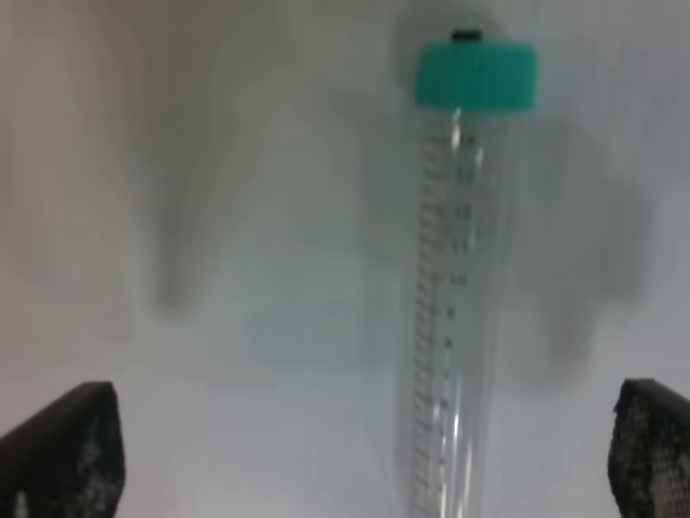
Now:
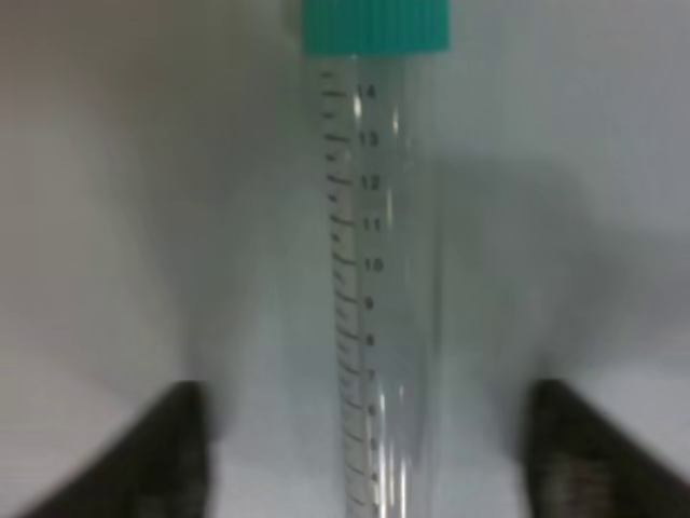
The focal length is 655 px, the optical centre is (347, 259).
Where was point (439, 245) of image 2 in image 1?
[500, 268]
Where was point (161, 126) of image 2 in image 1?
[278, 159]
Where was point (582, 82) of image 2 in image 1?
[625, 142]
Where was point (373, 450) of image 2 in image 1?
[433, 440]
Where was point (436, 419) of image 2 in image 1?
[487, 416]
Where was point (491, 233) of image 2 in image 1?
[543, 261]
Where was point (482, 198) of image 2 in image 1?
[538, 231]
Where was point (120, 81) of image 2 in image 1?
[249, 121]
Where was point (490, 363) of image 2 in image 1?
[536, 370]
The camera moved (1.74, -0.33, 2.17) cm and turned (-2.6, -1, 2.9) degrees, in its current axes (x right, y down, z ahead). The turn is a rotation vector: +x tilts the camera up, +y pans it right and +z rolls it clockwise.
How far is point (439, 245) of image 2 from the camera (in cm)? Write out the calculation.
Match in image 1: (500, 268)
Lens distortion: small
Corrected for the turn = (500, 268) rotated by (2.6, 1, -2.9) degrees = (512, 230)
Disparity in x = 512 - 439 = 73 px
Pixels from centre = 512 - 347 = 165 px
Depth = (focal length * move right - pixels from centre * move ahead) / disparity = (655 * 1.74 - 165 * 2.17) / 73 = (1139.7 - 358.05) / 73 = 781.65 / 73 = 10.7 cm
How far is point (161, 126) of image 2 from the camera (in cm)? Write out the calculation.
Match in image 1: (278, 159)
Lens distortion: small
Corrected for the turn = (278, 159) rotated by (2.6, 1, -2.9) degrees = (283, 132)
Disparity in x = 283 - 161 = 122 px
Pixels from centre = 283 - 347 = -64 px
Depth = (focal length * move right - pixels from centre * move ahead) / disparity = (655 * 1.74 - (-64) * 2.17) / 122 = (1139.7 - (-138.88)) / 122 = 1278.58 / 122 = 10.5 cm
